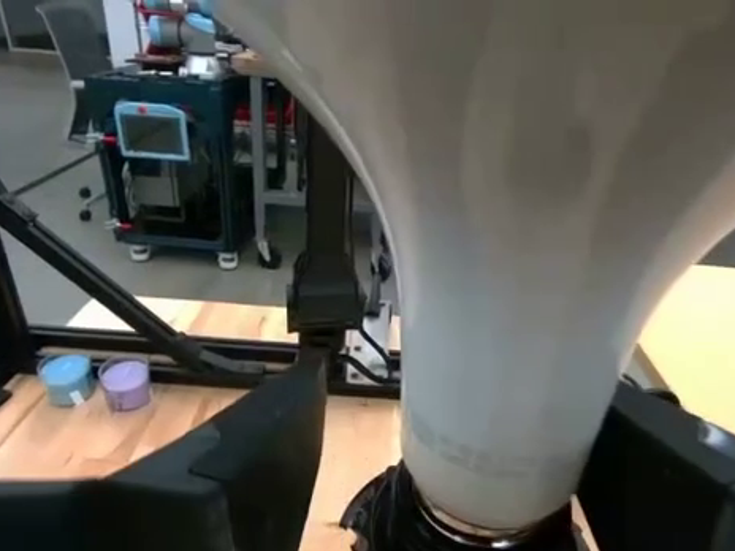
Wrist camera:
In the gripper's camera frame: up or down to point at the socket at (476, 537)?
Direction: down.
